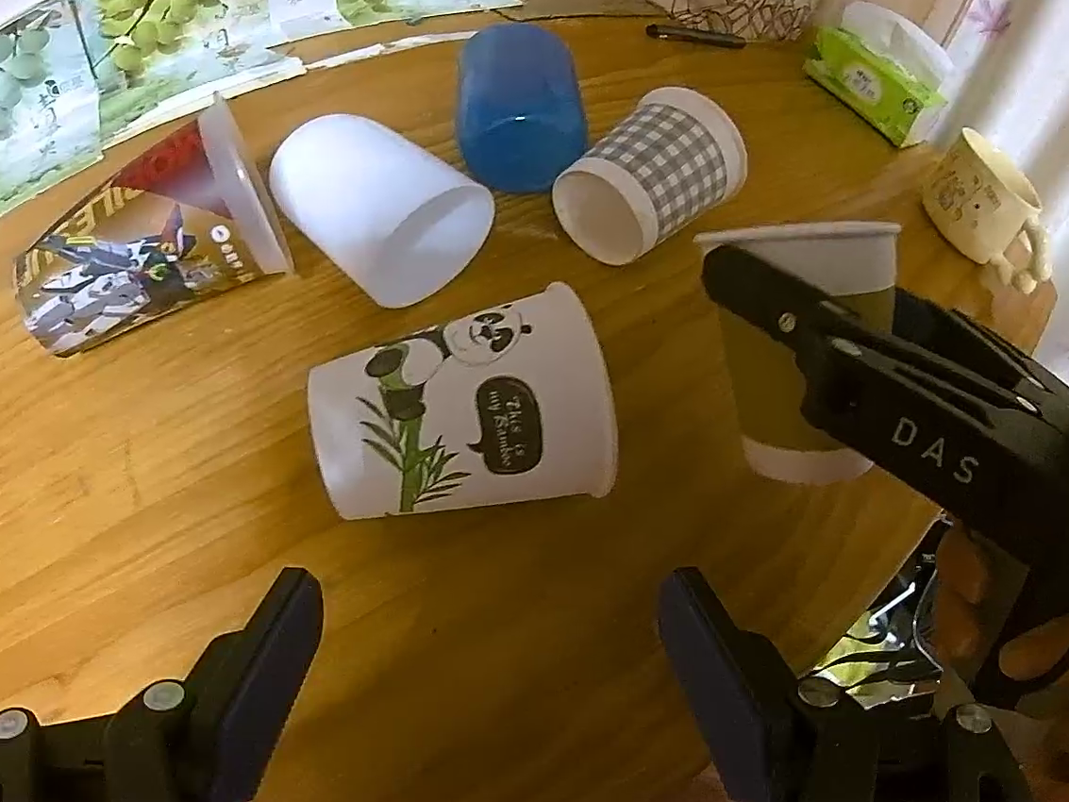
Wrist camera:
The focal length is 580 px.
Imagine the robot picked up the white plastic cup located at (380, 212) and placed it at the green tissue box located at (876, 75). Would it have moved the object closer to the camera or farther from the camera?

Farther.

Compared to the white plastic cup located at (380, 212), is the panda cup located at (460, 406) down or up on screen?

Down.

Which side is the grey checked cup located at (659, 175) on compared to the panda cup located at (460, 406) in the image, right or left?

Right.

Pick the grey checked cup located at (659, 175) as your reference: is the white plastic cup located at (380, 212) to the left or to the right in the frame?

Left.

